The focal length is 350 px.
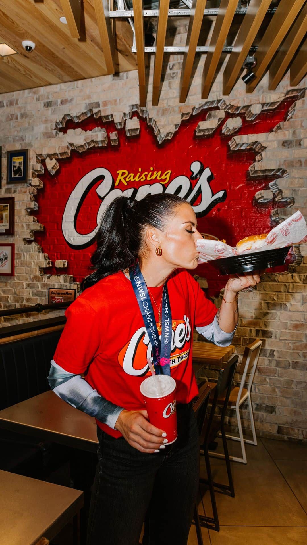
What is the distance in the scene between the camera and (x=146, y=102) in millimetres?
3617

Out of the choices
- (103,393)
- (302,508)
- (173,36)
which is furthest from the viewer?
(173,36)

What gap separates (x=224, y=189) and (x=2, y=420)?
2.74 meters

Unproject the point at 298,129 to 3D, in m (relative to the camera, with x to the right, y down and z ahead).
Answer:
(1.31, -1.29, 3.16)

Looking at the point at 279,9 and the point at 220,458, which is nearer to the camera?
the point at 279,9

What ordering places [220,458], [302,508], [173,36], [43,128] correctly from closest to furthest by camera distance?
[302,508], [220,458], [173,36], [43,128]

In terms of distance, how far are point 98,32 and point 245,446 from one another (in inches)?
151

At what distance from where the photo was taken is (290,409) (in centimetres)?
321

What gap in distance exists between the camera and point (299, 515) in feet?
7.38

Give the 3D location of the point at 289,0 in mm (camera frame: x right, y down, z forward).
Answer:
(881, -1766, 2275)

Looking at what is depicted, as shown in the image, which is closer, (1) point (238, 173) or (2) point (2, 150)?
(1) point (238, 173)

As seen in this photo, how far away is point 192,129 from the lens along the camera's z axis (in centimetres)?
349

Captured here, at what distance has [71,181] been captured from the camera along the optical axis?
3971 millimetres

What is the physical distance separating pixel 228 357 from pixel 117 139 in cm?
251

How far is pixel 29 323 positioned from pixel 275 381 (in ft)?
7.39

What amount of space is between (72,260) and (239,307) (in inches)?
75.9

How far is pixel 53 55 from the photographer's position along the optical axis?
3.40m

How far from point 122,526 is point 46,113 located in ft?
13.6

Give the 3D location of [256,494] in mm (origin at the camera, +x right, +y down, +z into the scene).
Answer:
(723, 1555, 2453)

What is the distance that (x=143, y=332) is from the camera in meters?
1.16

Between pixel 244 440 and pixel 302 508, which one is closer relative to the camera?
pixel 302 508

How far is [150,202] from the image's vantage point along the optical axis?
1273 mm

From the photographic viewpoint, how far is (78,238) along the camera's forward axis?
156 inches
